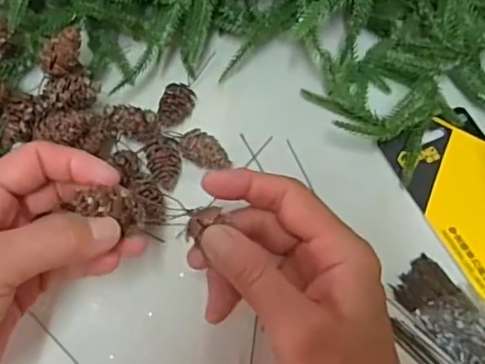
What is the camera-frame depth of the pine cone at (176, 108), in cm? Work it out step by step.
Opposite edges: (172, 82), (172, 128)
True size parallel to the image plane ≈ 3.2 cm
Size in the image = 128 - 82 = 46 px
Focal length ≈ 550 px
Depth = focal length × true size / size in the image = 550 × 3.2 / 46 = 38.3 cm
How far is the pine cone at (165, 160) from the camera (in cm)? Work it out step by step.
Opposite edges: (155, 137), (172, 192)
True size parallel to the image plane ≈ 3.7 cm
Size in the image = √((172 - 155)² + (192 - 137)²) = 58 px
Depth = focal length × true size / size in the image = 550 × 3.7 / 58 = 35.1 cm
